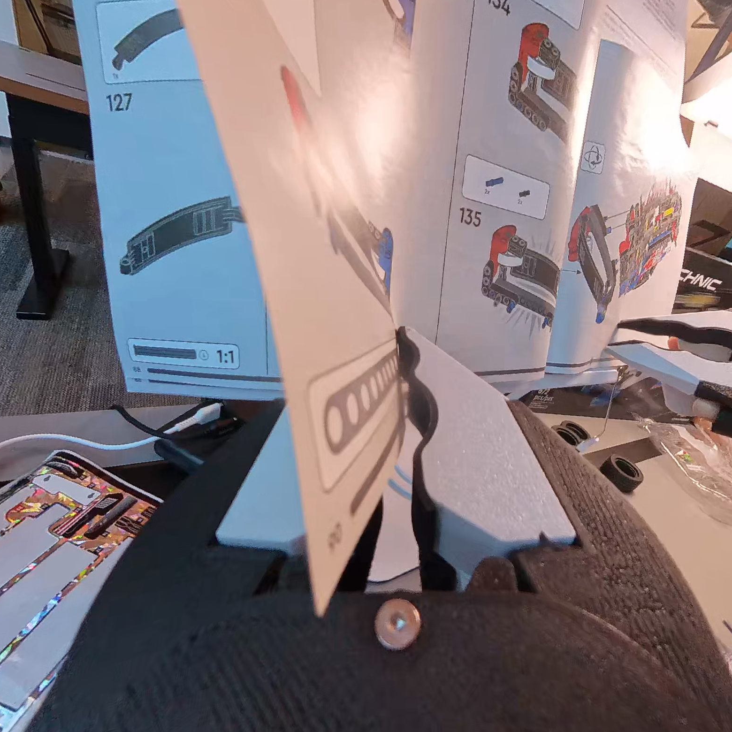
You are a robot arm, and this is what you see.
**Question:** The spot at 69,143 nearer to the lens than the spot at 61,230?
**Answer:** Yes

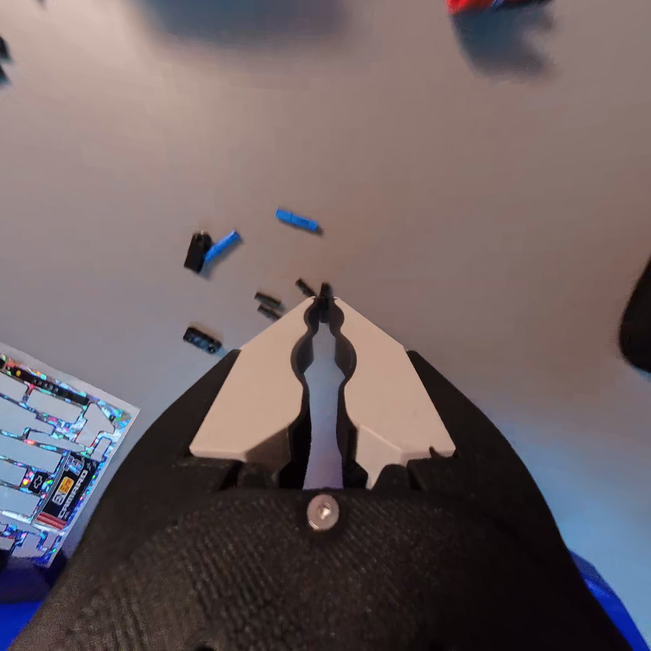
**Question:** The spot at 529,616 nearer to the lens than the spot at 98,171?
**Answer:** Yes

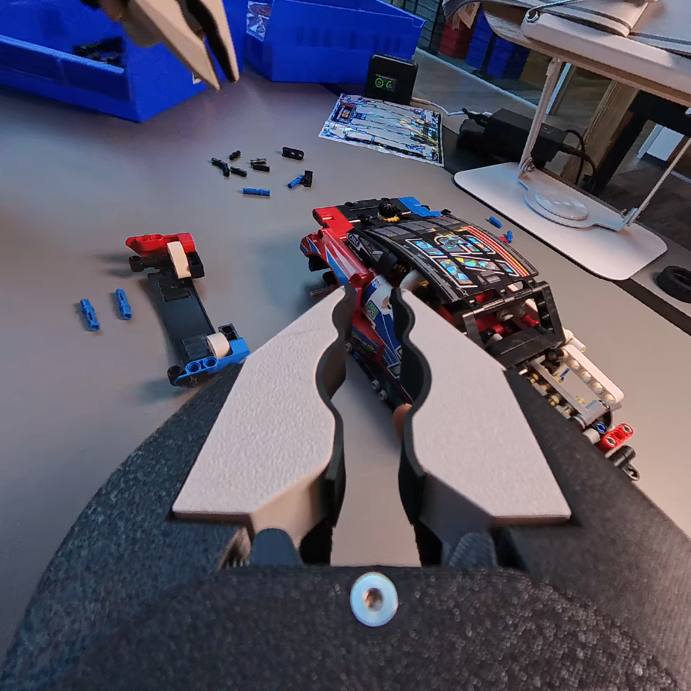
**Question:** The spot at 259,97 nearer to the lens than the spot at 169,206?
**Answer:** No

